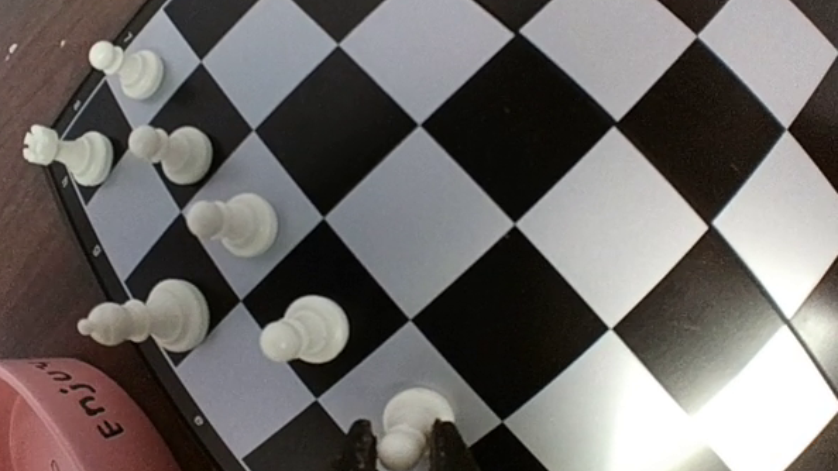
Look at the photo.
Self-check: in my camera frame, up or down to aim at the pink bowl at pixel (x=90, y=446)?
down

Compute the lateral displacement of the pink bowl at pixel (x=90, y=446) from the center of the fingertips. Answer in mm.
left: 93 mm

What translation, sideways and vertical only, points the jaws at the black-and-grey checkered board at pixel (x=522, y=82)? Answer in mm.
right: 27 mm, up: 67 mm

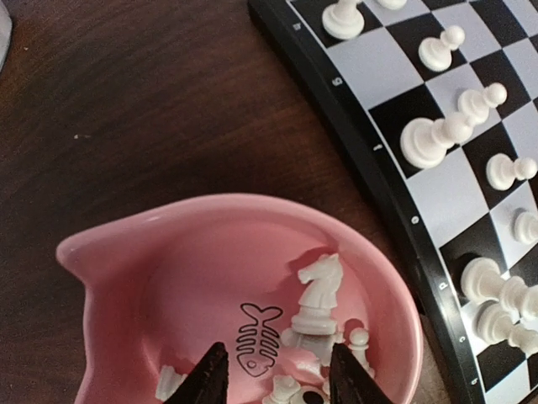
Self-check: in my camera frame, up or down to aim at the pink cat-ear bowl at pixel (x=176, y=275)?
up

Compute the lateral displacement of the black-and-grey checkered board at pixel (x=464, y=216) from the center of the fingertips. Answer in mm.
right: 78 mm

